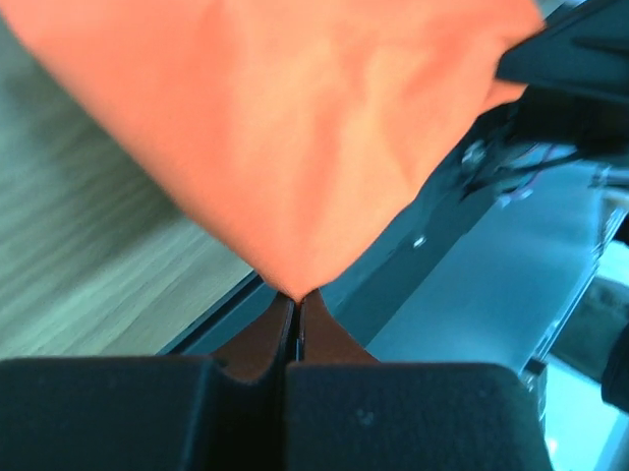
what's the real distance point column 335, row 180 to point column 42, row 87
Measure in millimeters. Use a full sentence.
A straight line from point column 335, row 180 to point column 42, row 87 would be 118 millimeters long.

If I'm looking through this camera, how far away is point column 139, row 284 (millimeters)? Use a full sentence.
From where the picture was taken, point column 139, row 284 is about 198 millimeters away.

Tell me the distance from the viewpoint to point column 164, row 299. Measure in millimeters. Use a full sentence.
The range from the camera to point column 164, row 299 is 209 millimeters.

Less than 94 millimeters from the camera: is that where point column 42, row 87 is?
no

